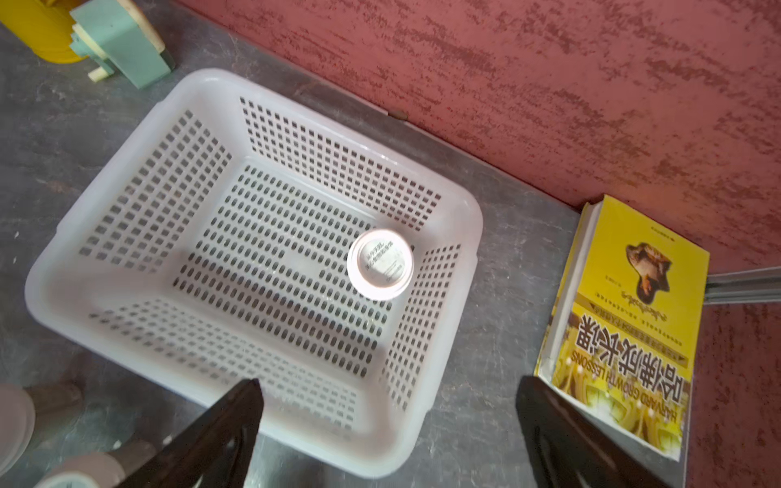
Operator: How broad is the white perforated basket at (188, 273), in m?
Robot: Roughly 0.355 metres.
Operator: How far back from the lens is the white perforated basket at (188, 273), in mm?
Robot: The depth is 333 millimetres.
